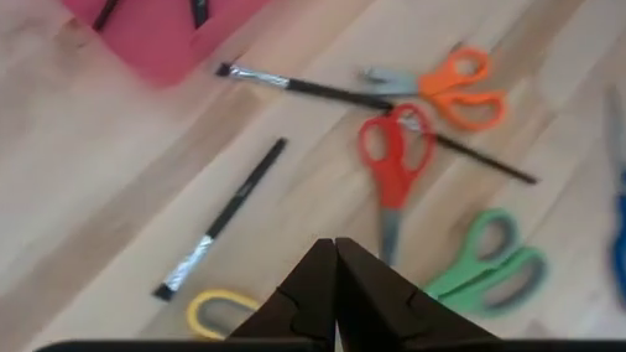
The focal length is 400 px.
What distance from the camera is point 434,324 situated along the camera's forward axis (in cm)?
6.1

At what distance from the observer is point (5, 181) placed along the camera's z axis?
0.788 ft

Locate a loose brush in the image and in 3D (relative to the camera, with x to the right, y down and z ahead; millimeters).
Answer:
(223, 218), at (-60, 29, 267)

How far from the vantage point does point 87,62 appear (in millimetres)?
260

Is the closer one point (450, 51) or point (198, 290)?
point (198, 290)

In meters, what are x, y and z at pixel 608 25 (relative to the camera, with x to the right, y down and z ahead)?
(0.267, -0.136, 0.368)

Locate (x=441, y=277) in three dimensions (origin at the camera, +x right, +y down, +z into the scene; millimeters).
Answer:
(93, 74, 294)

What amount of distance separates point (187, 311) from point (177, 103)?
5.44 inches

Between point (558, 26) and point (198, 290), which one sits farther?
point (558, 26)

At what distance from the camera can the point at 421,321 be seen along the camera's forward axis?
6.2 cm

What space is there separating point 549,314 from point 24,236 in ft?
1.25

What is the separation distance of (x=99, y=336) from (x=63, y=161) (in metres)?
0.11

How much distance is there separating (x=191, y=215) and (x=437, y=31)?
0.24 metres

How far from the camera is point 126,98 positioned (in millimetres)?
263

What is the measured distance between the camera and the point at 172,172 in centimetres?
26.4

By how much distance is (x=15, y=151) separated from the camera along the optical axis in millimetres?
243

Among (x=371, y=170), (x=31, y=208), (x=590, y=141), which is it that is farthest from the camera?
(x=590, y=141)

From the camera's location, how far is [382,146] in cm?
30.0

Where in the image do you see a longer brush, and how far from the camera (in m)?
(375,102), 0.302 m
